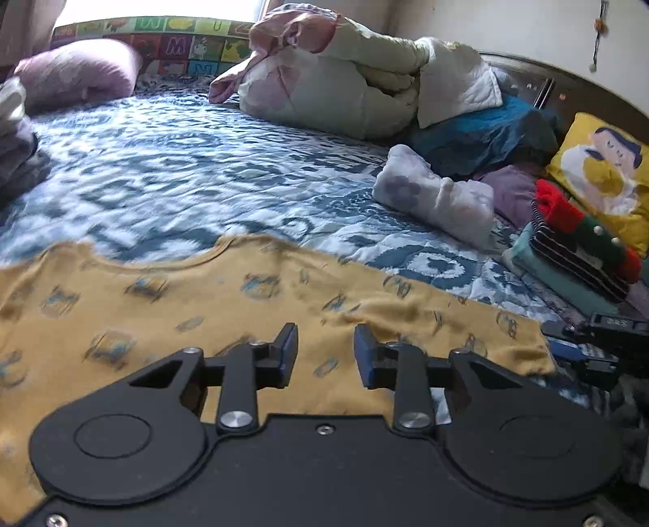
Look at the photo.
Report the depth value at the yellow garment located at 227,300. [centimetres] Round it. 22
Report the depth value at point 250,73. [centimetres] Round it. 84
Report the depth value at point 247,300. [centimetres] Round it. 23
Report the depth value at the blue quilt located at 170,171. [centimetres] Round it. 39
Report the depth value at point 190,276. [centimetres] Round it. 23
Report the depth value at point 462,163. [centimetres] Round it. 75
